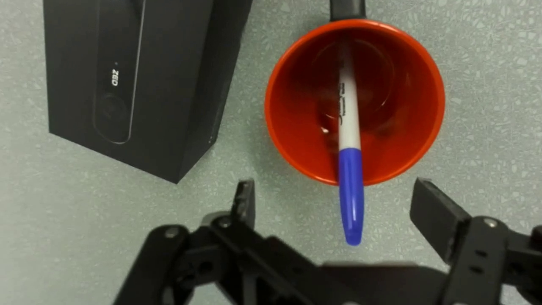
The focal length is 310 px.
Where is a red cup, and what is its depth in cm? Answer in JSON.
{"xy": [398, 75], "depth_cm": 19.7}
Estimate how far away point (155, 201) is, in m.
0.334
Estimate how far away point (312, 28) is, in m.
0.224
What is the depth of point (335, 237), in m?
0.299
